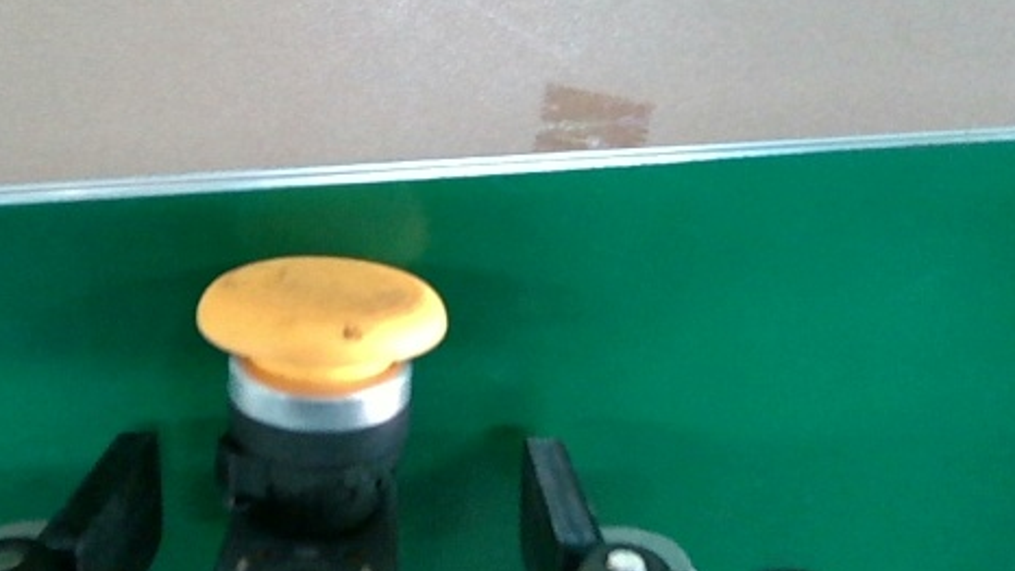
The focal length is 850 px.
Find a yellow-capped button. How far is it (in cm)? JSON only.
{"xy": [321, 323], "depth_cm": 13.2}
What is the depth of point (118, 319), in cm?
15.2
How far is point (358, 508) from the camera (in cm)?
13.2
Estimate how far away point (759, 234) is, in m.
0.15
